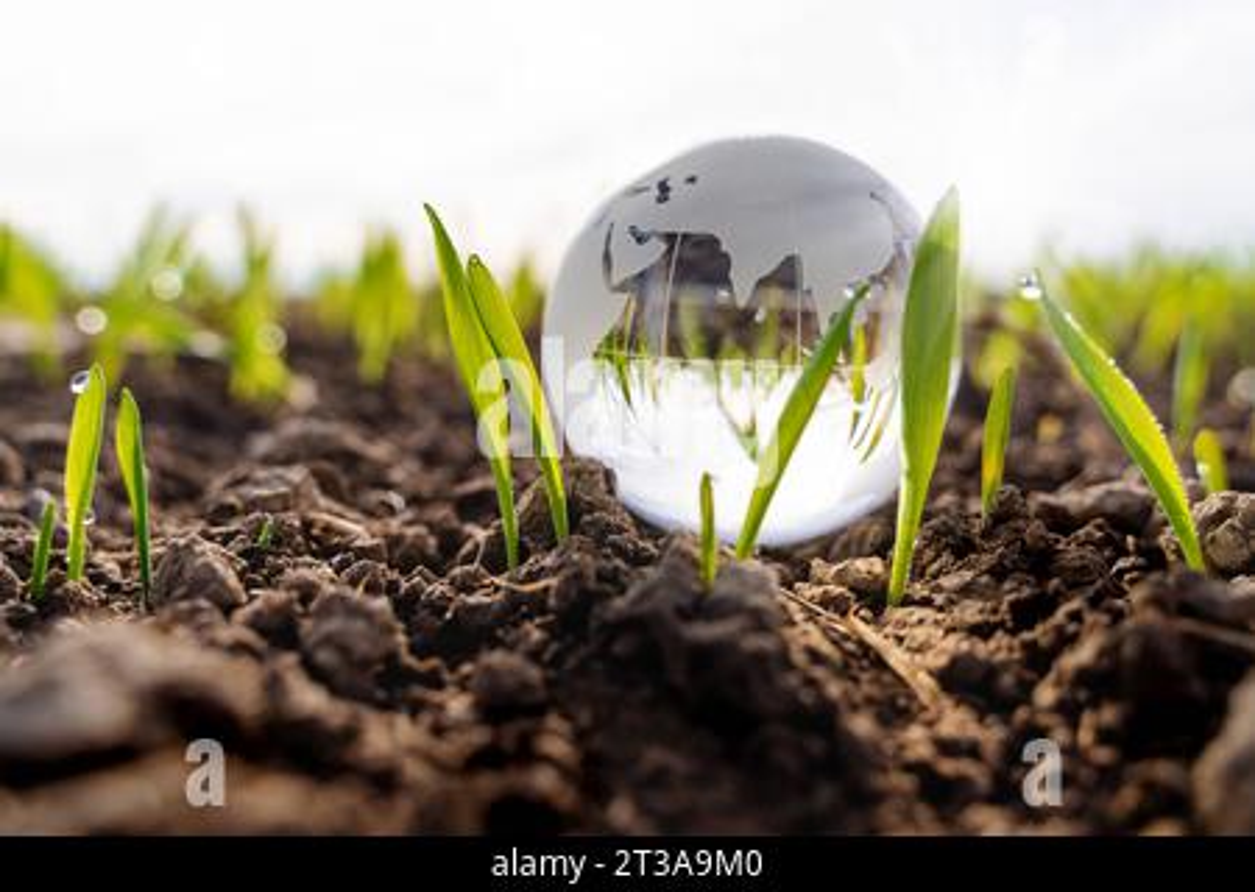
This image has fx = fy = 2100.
Depth estimate for the transparent glass sphere, please. Give it in cm.
It's roughly 32.5cm from the lens.
Find the depth of the young plant sprout @ (x=927, y=374). Give it in cm.
Around 30.6cm.
What's the distance from my viewpoint to the point at (x=174, y=623)? Give it in cm.
I'd say 29.1cm.
Which of the point at (x=319, y=531) and the point at (x=631, y=620) is at the greater distance from the camera?
The point at (x=319, y=531) is more distant.
Estimate depth: the point at (x=640, y=695). Give it in cm.
27.0cm.
how far between the point at (x=174, y=623) and the young plant sprout @ (x=927, y=374)
Give it in cm.
Somewhere around 11.3cm.
